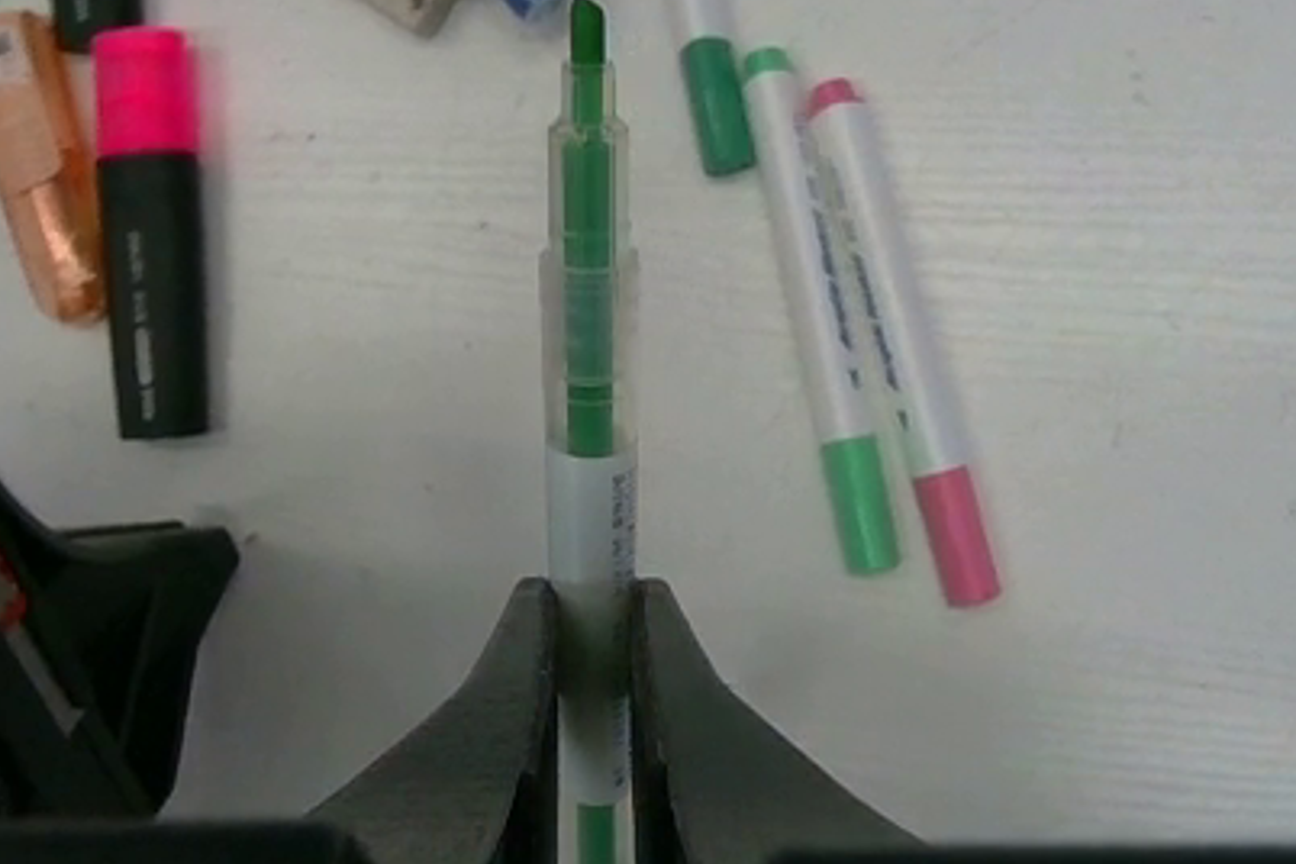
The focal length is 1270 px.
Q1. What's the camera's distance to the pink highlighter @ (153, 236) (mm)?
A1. 318 mm.

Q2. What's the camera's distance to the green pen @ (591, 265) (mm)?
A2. 122 mm.

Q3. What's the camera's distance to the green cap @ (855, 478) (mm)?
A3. 283 mm.

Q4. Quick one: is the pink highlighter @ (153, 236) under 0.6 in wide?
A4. nope

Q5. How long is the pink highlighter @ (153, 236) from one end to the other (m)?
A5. My estimate is 0.104 m.

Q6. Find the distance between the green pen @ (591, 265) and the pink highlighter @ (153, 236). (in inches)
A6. About 9.0 in, straight-line.

